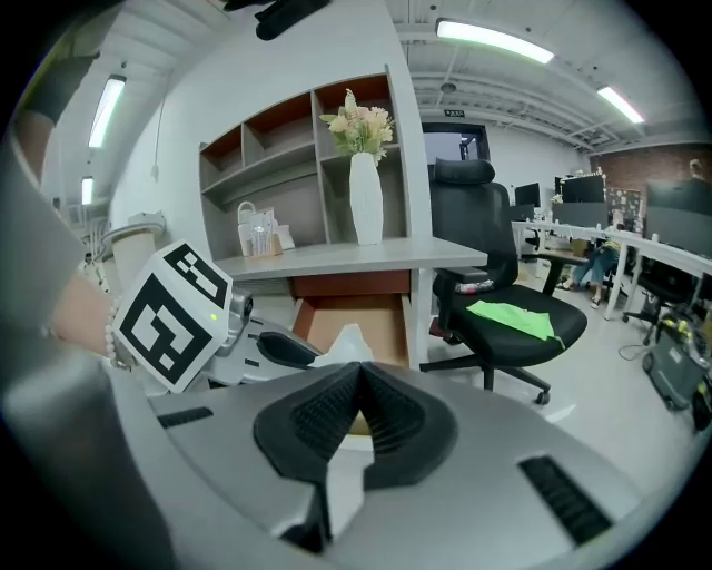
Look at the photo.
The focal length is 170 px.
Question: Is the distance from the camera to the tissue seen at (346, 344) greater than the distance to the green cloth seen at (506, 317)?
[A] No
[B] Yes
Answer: A

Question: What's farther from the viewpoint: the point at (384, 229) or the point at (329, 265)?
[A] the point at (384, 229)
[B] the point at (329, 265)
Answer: A

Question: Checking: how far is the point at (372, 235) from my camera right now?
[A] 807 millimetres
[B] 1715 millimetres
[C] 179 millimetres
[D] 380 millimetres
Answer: D

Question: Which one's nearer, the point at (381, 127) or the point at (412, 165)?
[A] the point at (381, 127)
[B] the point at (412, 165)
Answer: A

